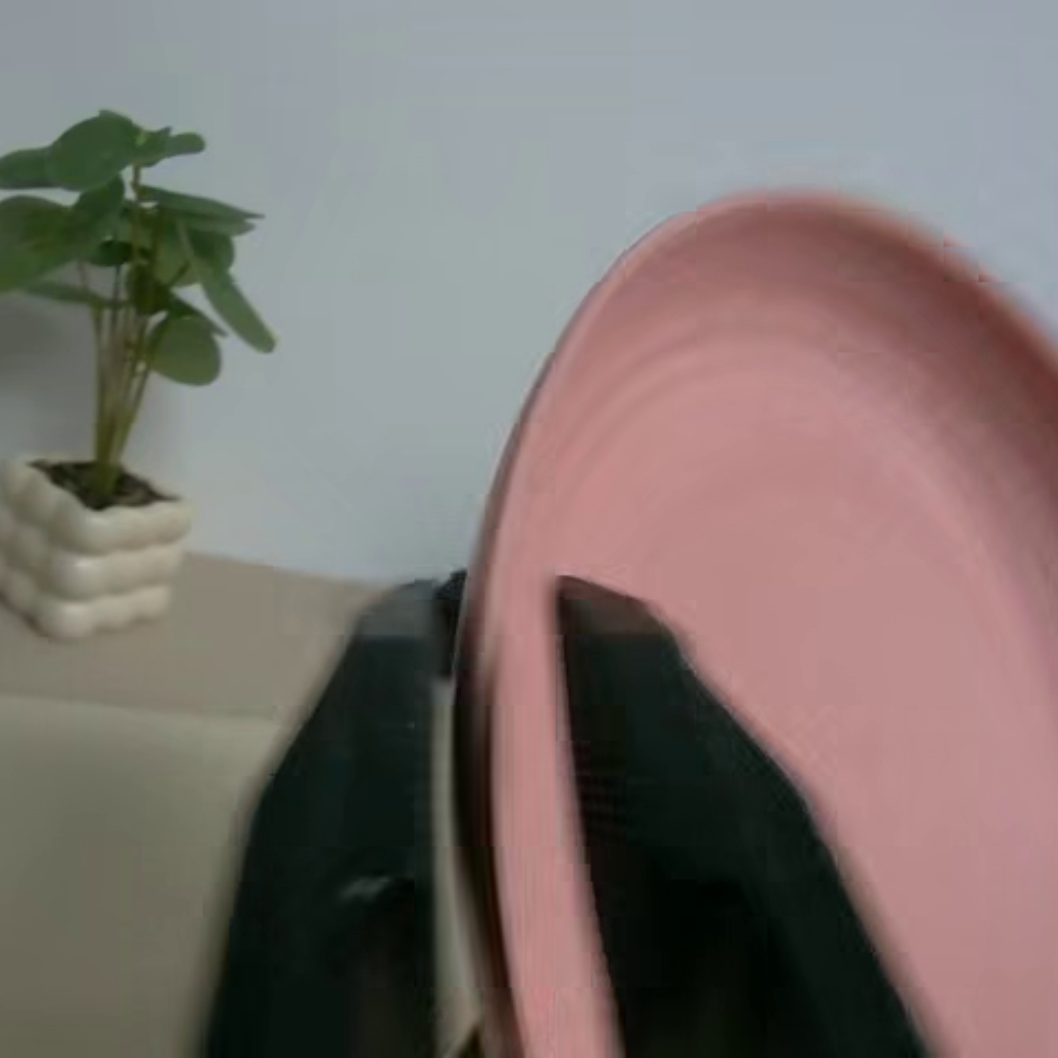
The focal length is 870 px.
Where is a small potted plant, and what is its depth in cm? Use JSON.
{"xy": [84, 538], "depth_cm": 46.4}
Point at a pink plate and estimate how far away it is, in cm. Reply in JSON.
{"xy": [799, 435], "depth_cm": 16.2}
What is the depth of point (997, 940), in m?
0.158
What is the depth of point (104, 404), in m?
0.490
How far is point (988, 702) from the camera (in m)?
0.176
